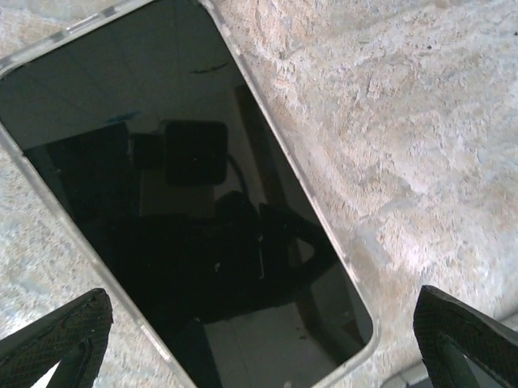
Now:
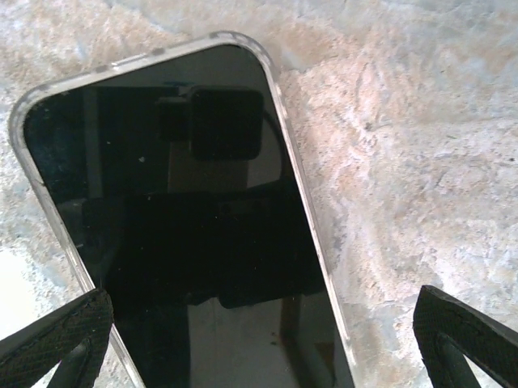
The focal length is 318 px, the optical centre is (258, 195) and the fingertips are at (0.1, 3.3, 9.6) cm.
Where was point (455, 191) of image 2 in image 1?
[387, 92]
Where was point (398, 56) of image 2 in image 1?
out of view
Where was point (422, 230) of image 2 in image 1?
[370, 139]
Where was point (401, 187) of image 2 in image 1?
[334, 103]
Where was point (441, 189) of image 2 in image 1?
[373, 94]
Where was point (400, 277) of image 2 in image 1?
[366, 190]
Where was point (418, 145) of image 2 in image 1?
[335, 59]
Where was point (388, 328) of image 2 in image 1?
[373, 244]
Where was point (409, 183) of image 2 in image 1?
[341, 97]
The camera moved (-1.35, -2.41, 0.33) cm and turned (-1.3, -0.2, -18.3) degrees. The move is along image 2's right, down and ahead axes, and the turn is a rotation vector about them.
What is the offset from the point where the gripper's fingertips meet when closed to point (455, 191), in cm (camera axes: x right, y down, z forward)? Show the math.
In image 1: (387, 92)
Lens distortion: small
Without the rotation = (387, 92) rotated by (1.3, 0.2, 18.3) degrees = (416, 130)
Shift in y = 130 − 191 = -61 px
Pixels from centre = 130 − 195 = -65 px
Depth = (focal length × move down − pixels from centre × move ahead) ÷ shift = (318 × (-2.41) − (-65) × 0.33) ÷ (-61) = (-766.38 − (-21.45)) ÷ (-61) = -744.93 ÷ (-61) = 12.2 cm
Right of the camera = (x − centre x) × depth ÷ focal length = (455 − 258) × 12.2 ÷ 318 = 7.6 cm
Down from the camera = (y − centre y) × depth ÷ focal length = (191 − 195) × 12.2 ÷ 318 = -0.2 cm
Offset = (right, down, depth) − fingertips = (7.6, -0.2, 12.2) − (0.1, 3.3, 9.6) = (7.5, -3.5, 2.6) cm
Would the fingertips close on that exact spot? no
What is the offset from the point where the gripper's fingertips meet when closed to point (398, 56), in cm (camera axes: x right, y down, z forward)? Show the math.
In image 1: out of view, so can't triangulate
Depth by eye ≈ 10.6 cm
Right of the camera = (x − centre x) × depth ÷ focal length = (398 − 258) × 10.6 ÷ 318 = 4.7 cm
Down from the camera = (y − centre y) × depth ÷ focal length = (56 − 195) × 10.6 ÷ 318 = -4.6 cm
Offset = (right, down, depth) − fingertips = (4.7, -4.6, 10.6) − (0.1, 3.3, 9.6) = (4.6, -7.9, 1.0) cm
Would the fingertips close on that exact spot? no
